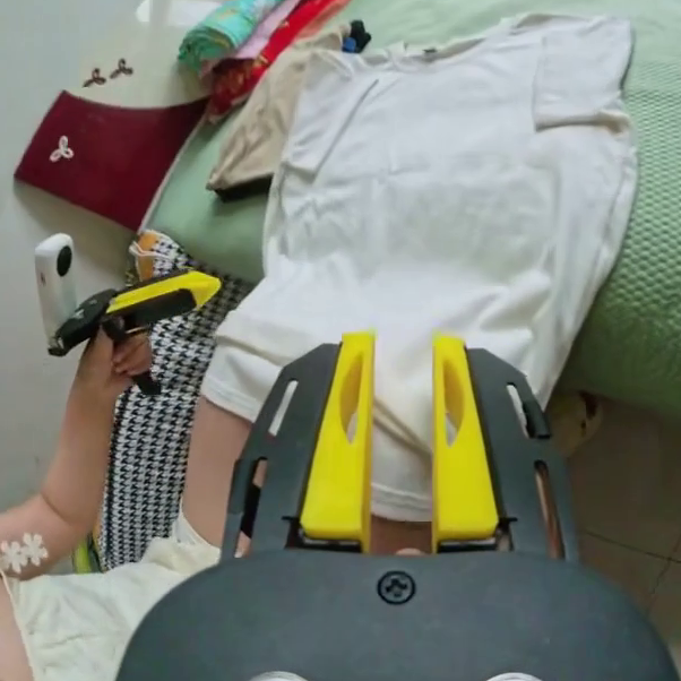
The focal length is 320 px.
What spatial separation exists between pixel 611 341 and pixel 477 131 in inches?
9.12

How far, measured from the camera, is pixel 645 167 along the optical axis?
0.138 metres

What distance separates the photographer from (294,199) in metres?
0.428

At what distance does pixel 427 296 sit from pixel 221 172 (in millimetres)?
510

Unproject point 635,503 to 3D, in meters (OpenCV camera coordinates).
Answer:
(0.514, 0.301, 0.356)

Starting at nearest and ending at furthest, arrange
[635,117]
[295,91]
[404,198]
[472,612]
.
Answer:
1. [472,612]
2. [635,117]
3. [404,198]
4. [295,91]

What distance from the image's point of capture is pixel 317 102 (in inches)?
16.42

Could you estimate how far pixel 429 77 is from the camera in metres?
0.320

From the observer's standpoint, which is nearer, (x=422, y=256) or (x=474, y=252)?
(x=474, y=252)

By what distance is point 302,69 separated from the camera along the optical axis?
43.0 centimetres

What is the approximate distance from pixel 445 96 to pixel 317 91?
0.227 metres

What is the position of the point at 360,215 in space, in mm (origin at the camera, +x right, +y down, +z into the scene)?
(19, -137, 334)

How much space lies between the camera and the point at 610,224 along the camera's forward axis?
15.3 cm

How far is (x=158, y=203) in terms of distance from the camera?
921 millimetres

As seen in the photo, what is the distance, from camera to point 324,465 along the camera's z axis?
2.86 inches

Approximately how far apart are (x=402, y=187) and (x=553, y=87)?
0.624 ft

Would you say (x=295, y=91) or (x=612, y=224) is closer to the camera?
(x=612, y=224)

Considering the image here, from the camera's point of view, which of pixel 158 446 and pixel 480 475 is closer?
pixel 480 475

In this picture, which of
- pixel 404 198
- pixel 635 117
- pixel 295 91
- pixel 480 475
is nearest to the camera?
pixel 480 475

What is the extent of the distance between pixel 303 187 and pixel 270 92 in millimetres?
247

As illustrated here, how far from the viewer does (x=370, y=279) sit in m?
0.300

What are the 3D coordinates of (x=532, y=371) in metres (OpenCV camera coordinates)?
(0.120, 0.020, 0.175)

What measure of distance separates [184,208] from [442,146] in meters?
0.721
